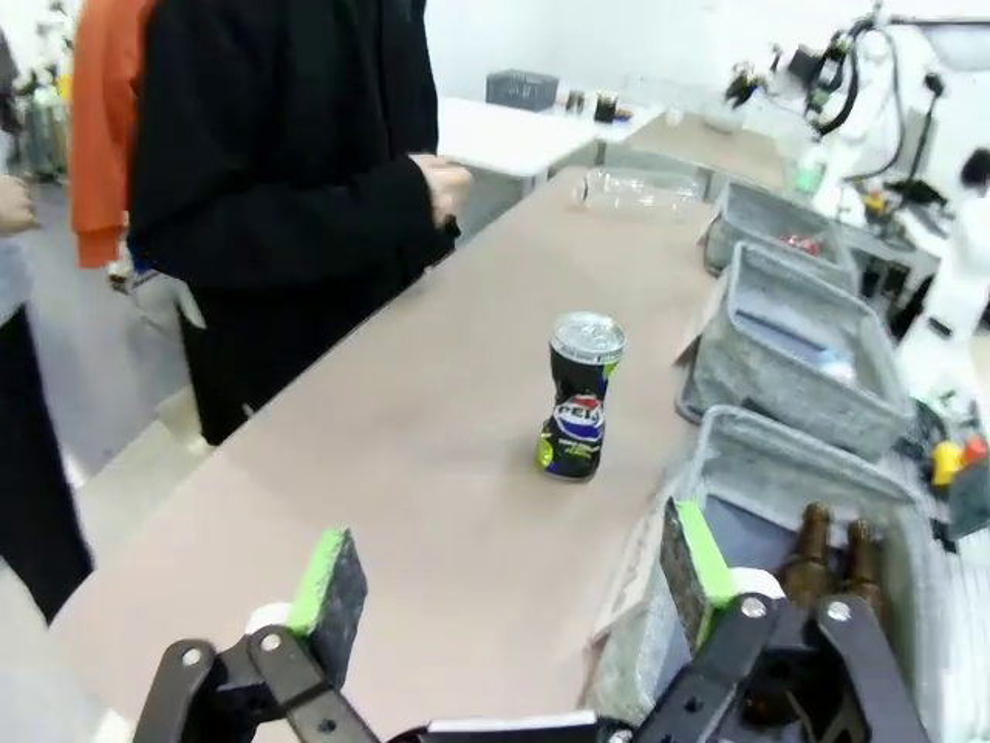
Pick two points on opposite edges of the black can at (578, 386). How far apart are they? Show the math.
Physical size ≈ 13.3 cm
Edges: (559, 475), (594, 313)
Apparent size = √((594 − 559)² + (475 − 313)²) = 166 px
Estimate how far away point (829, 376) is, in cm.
43.8
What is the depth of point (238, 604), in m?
0.32
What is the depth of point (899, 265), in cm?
165.7
